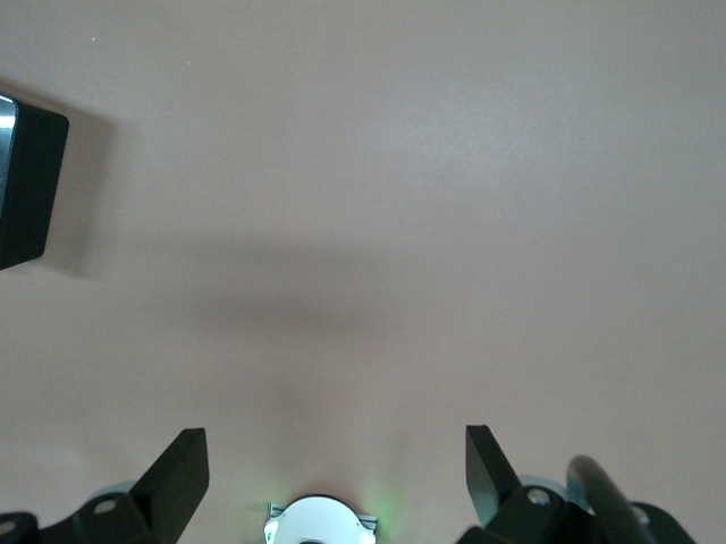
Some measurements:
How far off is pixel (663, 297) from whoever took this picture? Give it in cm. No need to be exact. 64 cm
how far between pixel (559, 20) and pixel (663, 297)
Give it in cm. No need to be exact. 42 cm
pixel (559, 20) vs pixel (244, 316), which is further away pixel (244, 316)
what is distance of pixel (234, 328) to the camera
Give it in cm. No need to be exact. 69 cm
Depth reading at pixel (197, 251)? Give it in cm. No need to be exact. 67 cm
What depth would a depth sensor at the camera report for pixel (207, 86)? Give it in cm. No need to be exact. 62 cm
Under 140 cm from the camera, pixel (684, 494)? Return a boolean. true
